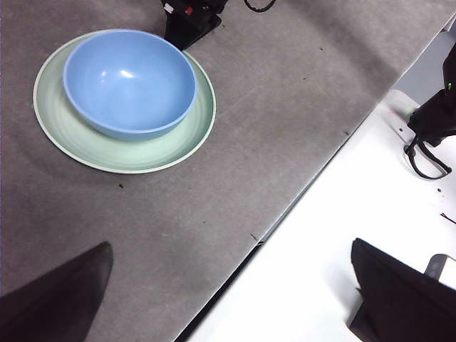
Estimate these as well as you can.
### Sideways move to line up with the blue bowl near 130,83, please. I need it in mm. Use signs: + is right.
-129

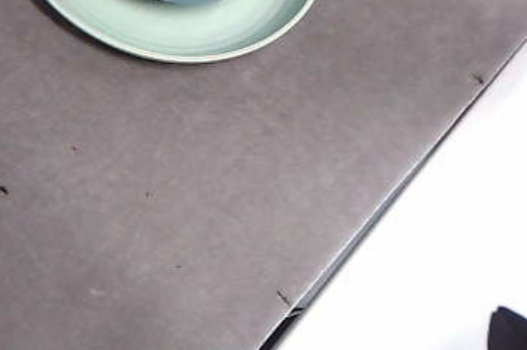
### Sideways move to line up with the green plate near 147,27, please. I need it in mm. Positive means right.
-57

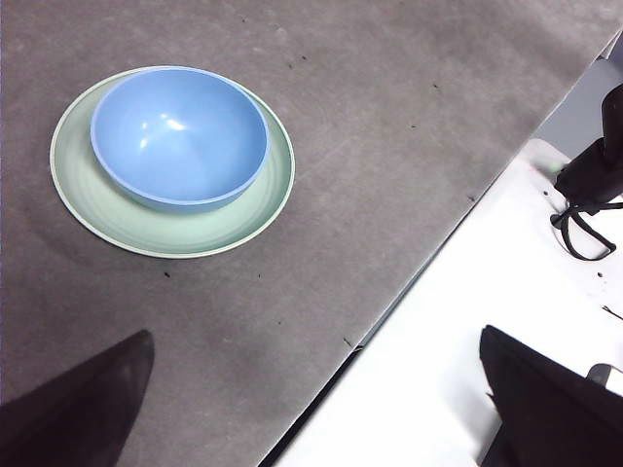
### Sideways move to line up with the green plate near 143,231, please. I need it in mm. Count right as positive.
-145

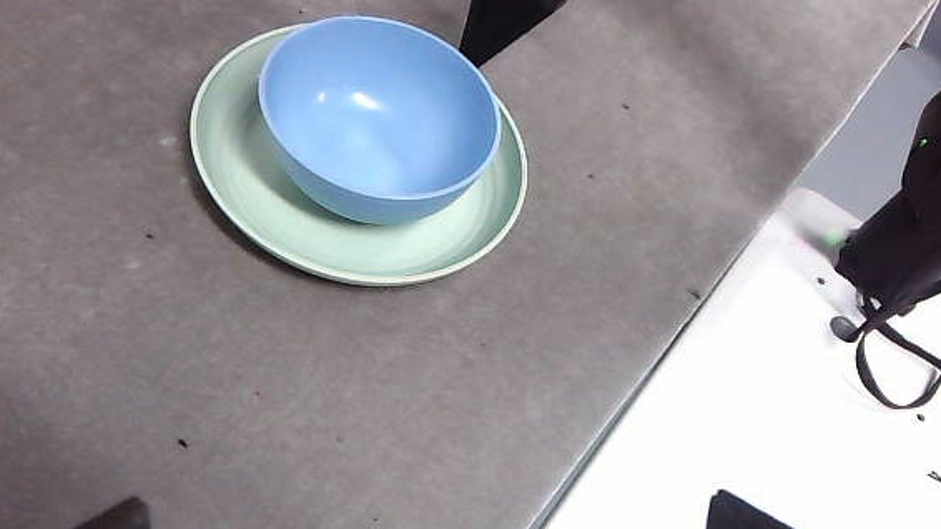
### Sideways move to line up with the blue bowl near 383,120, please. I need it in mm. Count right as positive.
-32

